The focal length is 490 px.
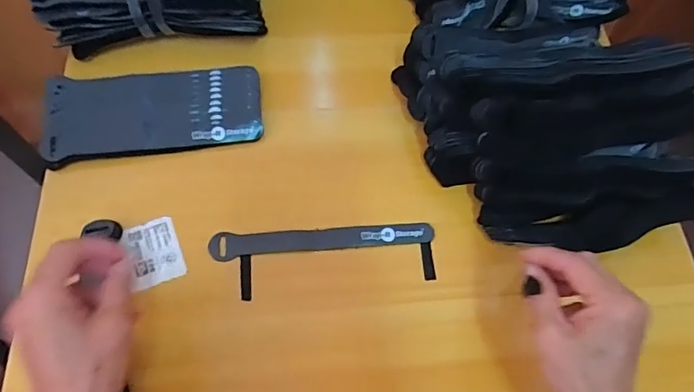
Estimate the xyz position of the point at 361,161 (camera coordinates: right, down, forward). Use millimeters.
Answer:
(15, -35, 498)

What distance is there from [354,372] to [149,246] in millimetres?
210

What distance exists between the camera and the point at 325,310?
1.385 feet

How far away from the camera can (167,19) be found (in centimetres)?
49.5

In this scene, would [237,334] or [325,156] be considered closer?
[237,334]

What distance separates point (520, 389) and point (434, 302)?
97mm

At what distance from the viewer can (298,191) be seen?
0.475m

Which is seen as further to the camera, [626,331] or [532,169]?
[532,169]

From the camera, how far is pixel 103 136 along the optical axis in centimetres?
46.9

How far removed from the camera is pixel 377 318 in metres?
0.420

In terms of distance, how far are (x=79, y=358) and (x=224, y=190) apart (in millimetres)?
211

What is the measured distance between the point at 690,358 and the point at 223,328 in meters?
0.421

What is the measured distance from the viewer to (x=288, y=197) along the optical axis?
1.544ft

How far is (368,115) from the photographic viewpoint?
519 millimetres

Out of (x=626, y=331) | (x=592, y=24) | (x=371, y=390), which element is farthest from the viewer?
(x=592, y=24)

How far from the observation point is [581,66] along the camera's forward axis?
16.35 inches

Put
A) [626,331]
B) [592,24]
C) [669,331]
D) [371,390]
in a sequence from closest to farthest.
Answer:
1. [626,331]
2. [371,390]
3. [669,331]
4. [592,24]

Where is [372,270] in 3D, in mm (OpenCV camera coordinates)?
(22, 66, 433)

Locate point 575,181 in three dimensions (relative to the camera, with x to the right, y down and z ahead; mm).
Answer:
(200, -13, 427)

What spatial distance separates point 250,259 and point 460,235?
19.4cm

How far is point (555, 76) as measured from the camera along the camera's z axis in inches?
16.11

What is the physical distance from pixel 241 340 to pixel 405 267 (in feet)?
0.507

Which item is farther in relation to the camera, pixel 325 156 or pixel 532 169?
pixel 325 156
